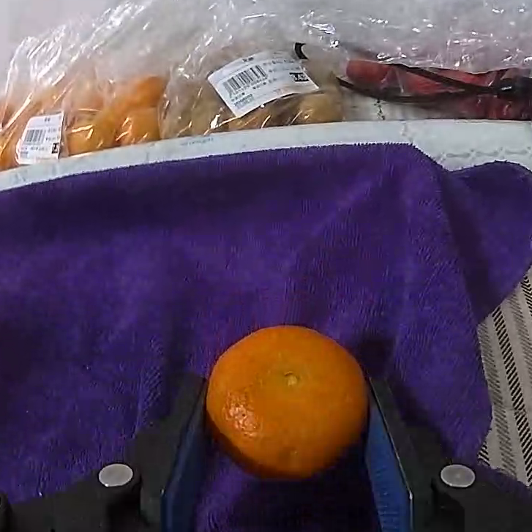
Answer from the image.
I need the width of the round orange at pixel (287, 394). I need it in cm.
3.9 cm
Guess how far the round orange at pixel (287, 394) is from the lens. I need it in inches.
4.0 in
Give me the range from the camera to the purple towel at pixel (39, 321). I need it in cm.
18.3 cm
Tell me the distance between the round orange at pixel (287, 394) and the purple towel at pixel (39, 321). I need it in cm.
13.9 cm
